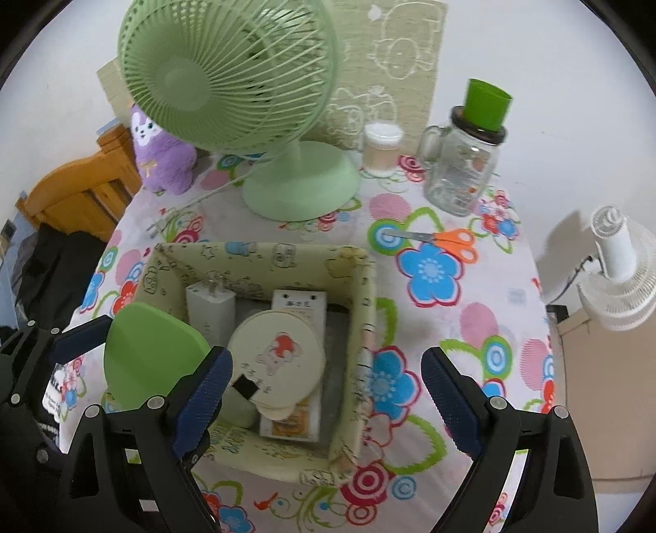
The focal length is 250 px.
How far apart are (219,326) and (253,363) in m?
0.057

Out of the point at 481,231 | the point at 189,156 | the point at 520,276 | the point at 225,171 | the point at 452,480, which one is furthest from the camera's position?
the point at 225,171

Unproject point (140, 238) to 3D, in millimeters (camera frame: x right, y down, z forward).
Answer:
(-309, -69, 333)

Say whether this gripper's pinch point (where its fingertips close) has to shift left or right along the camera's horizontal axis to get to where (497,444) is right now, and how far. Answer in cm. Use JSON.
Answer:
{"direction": "right", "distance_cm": 4.7}

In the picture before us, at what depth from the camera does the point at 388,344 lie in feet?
0.796

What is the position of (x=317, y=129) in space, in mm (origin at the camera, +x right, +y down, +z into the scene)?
(-15, -256, 373)

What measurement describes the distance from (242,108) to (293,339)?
18.0 centimetres

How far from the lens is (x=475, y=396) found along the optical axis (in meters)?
0.071

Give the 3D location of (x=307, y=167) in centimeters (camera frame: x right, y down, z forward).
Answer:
(-2.7, -16.1, 33.6)

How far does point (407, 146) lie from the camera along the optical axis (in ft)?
1.229

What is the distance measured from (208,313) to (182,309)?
5.2cm

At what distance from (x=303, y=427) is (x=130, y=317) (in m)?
0.140

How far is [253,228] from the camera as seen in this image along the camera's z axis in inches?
12.67

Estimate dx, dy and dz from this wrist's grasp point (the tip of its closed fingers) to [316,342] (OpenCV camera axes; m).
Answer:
(-0.008, 0.009, 0.053)

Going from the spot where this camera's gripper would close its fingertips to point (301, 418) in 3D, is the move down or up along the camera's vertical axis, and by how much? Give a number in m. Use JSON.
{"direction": "down", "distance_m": 0.063}

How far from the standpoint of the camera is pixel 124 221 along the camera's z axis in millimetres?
360

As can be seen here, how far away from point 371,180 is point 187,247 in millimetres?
276

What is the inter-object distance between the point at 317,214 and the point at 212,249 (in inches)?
6.55

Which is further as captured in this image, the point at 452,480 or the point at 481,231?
the point at 481,231

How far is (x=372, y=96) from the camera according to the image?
1.008 ft

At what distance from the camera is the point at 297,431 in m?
0.159

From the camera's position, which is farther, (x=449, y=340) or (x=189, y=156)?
(x=189, y=156)

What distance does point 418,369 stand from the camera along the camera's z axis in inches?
9.00

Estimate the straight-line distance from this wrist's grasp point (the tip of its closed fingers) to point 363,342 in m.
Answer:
0.028

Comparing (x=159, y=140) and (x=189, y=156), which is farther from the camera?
(x=189, y=156)

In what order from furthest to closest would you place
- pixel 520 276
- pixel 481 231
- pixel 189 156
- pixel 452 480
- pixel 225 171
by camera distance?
pixel 225 171 → pixel 189 156 → pixel 481 231 → pixel 520 276 → pixel 452 480

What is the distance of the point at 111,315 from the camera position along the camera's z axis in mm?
271
